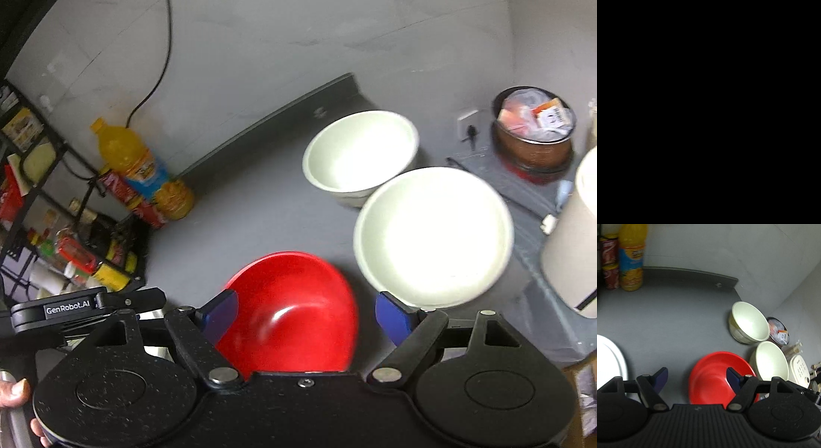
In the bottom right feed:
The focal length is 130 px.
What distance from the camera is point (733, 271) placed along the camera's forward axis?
0.532 m

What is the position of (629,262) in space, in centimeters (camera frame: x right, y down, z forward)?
(-22.0, -21.0, 26.9)

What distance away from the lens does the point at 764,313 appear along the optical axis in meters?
0.990

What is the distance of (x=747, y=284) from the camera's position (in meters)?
0.638

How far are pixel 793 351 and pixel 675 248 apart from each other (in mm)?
863

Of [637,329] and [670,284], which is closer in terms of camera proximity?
[637,329]

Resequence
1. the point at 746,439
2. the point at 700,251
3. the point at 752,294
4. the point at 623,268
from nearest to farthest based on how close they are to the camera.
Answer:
the point at 746,439
the point at 623,268
the point at 700,251
the point at 752,294

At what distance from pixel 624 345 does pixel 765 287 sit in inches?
30.30

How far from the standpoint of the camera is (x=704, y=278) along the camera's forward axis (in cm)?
51.1

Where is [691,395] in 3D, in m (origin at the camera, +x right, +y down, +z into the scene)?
(-0.030, 0.106, 0.210)

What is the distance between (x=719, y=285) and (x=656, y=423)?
57.8cm

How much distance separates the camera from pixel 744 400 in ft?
0.215

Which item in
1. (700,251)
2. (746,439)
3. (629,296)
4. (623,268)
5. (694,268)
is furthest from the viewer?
(694,268)

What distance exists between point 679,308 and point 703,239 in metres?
0.268

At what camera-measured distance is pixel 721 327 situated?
43.5 centimetres

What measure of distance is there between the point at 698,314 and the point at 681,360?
169 mm

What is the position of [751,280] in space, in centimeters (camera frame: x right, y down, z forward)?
(23.0, -29.5, 61.3)

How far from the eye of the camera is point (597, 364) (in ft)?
0.693

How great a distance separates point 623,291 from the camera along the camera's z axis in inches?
13.79

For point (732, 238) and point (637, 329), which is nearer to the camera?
point (637, 329)

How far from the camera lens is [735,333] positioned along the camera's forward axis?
39.3 cm

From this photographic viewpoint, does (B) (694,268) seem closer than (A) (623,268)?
No

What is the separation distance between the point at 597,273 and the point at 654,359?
1.192ft
